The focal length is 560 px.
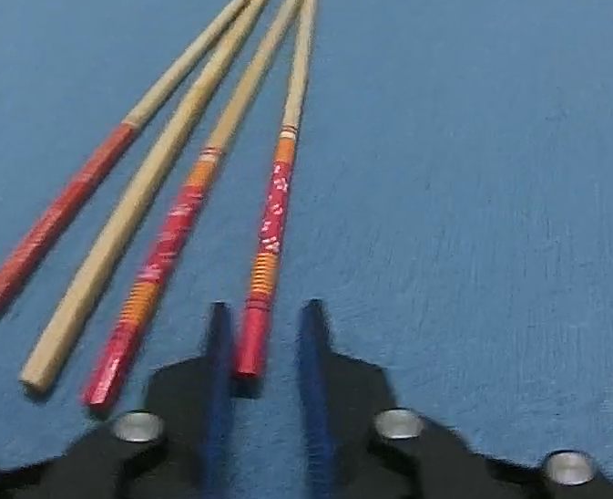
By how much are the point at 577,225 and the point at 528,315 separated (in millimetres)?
40

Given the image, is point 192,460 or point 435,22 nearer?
point 192,460

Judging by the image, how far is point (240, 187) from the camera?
16.8 centimetres

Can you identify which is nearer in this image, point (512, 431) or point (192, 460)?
point (192, 460)

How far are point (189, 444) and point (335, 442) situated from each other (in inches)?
0.89

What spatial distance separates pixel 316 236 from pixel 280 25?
12.3 centimetres

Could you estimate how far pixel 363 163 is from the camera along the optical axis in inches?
6.88

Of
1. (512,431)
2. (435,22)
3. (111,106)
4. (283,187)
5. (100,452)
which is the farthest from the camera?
(435,22)

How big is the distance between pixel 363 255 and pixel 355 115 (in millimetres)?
64

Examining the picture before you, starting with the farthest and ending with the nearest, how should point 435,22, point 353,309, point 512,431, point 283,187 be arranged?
point 435,22 → point 283,187 → point 353,309 → point 512,431

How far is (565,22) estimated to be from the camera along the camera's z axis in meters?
0.249

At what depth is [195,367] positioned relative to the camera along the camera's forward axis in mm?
99

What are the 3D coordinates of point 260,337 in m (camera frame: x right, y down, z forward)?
(-0.011, 0.020, 0.128)

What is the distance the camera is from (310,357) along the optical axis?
0.355 ft

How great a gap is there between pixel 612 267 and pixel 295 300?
0.300 ft

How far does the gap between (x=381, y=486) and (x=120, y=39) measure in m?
0.228

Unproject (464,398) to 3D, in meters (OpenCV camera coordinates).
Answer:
(0.036, 0.035, 0.122)

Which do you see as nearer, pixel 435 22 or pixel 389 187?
pixel 389 187

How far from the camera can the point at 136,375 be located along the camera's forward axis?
12.5cm

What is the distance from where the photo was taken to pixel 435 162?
0.575 feet

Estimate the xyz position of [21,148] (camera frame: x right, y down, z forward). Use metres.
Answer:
(-0.103, -0.035, 0.182)

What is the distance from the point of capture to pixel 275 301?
14.0cm

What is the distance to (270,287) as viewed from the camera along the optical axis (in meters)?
0.140
